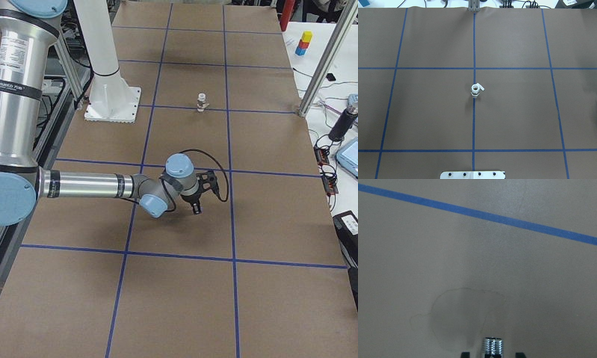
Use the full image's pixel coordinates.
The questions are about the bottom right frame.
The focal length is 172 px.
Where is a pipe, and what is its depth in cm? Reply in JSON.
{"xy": [493, 346], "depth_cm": 18.7}
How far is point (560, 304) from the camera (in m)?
0.199
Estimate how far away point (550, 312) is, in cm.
19.8
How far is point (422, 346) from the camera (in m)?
0.195
